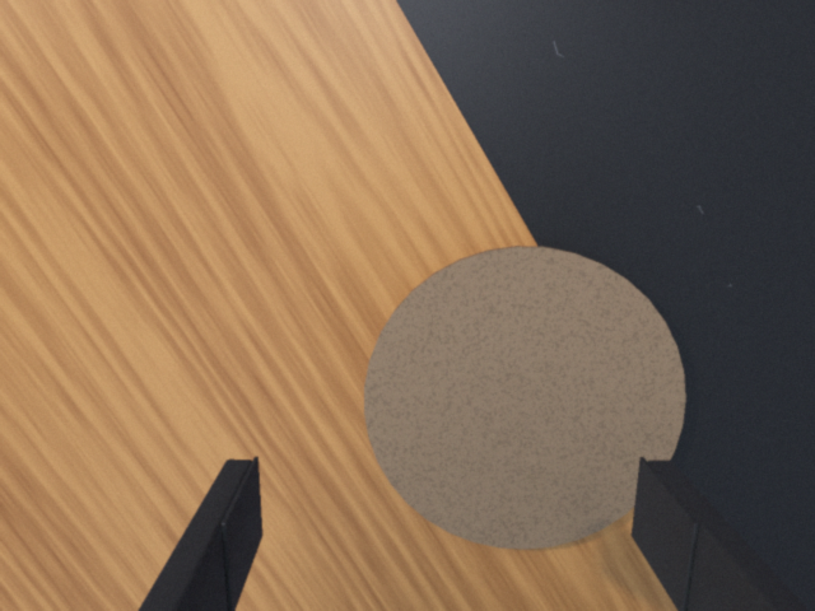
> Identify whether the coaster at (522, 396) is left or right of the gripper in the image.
Right.
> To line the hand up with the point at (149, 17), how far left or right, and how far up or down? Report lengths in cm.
Left: 8.1 cm, up: 10.4 cm.
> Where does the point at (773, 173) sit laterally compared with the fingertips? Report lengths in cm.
Right: 9.8 cm.
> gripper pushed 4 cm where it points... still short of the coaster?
Yes.
